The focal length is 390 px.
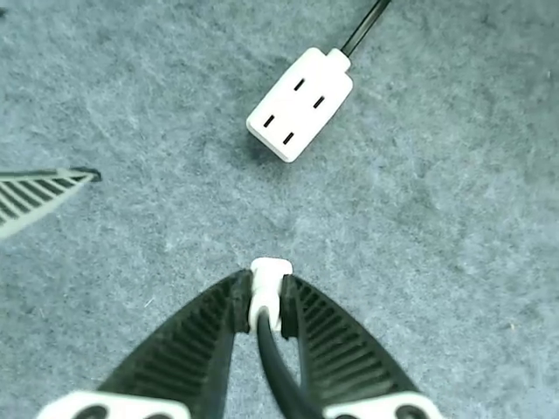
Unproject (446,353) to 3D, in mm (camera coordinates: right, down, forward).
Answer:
(87, 80, 220)

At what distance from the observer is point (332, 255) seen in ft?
0.694

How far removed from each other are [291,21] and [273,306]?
5.78 inches

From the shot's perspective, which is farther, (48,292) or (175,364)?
(48,292)

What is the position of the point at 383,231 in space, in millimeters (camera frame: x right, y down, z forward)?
(51, 12, 211)

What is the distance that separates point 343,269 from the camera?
0.213m

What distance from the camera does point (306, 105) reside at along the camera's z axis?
18.3 centimetres

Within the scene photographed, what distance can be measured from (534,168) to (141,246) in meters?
0.212

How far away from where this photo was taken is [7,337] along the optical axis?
208mm

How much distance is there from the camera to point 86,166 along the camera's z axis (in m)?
0.202

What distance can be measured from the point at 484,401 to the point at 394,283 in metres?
0.087

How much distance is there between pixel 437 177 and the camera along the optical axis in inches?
8.20

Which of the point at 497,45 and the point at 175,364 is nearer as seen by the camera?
the point at 175,364

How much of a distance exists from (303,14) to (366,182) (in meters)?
0.091

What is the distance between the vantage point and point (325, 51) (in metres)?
0.200

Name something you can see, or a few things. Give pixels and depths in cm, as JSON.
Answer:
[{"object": "two-prong plug", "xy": [268, 278], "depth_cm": 13.3}]

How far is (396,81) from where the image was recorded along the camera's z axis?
0.666 ft

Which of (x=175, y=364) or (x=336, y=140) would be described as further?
(x=336, y=140)
